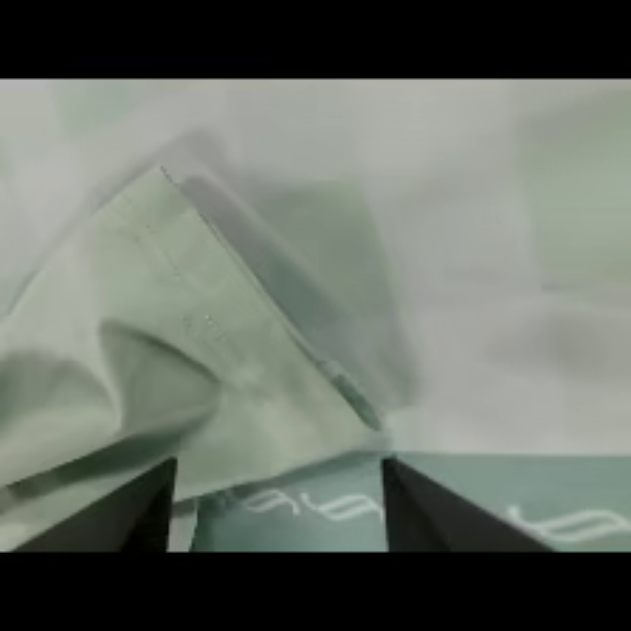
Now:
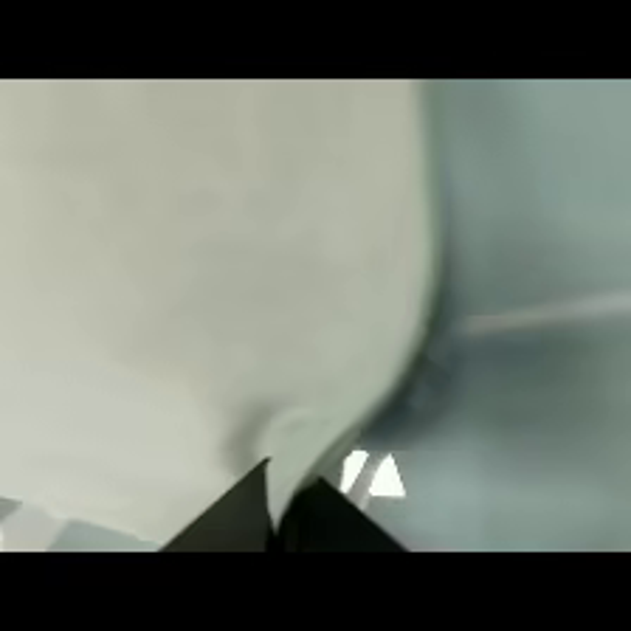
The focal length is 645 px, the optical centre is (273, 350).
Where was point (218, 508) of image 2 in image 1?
on the gripper
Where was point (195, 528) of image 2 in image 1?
on the gripper
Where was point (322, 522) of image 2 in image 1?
on the gripper
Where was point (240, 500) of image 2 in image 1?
on the gripper
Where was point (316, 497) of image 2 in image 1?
on the gripper
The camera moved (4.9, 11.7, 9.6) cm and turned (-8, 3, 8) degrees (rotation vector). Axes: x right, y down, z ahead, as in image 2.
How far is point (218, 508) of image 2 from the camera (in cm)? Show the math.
Same point in image 1: it moves with the camera, so can't triangulate
Depth ≈ 15.4 cm
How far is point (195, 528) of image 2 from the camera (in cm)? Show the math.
Same point in image 1: it moves with the camera, so can't triangulate
Depth ≈ 14.1 cm
